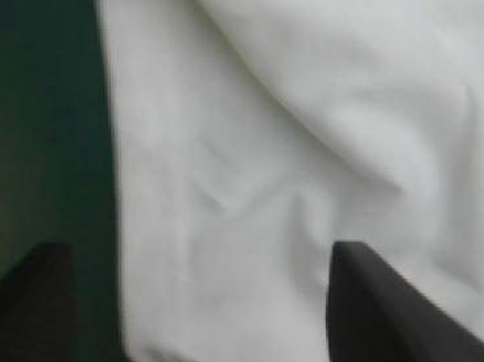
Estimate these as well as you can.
How far does the T-shirt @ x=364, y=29 sit from the gripper fingertips? Roughly is fine.
The T-shirt is 4 inches away.
